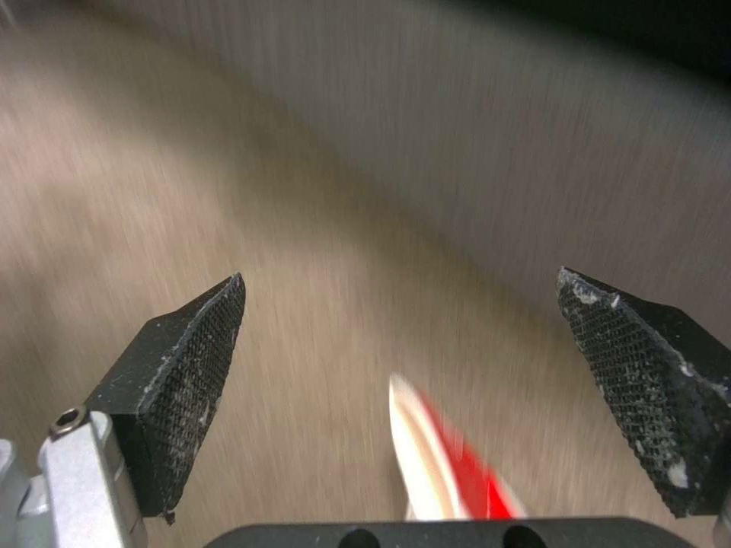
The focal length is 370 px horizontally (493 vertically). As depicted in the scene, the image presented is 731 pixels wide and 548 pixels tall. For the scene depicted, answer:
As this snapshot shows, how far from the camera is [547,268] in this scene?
0.35 m

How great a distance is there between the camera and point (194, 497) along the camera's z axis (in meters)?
0.28

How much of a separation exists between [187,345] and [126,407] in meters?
0.02

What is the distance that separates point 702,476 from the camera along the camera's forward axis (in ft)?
0.24

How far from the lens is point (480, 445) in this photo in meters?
0.30

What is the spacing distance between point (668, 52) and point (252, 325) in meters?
0.36

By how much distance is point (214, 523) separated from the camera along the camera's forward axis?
0.27 meters

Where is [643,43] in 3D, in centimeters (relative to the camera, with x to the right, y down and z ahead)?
(18.2, -11.3, 23.8)

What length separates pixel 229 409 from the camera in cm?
31.1

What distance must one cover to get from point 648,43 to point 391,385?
0.26 m

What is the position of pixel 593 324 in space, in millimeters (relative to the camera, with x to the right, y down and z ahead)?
(65, 11, 104)

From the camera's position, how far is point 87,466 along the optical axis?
0.06 m

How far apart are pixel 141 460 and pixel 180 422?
1.1 centimetres

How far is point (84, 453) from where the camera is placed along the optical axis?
6.4cm

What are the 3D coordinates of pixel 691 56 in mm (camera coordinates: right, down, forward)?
(205, -102, 228)

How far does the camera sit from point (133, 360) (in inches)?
3.23
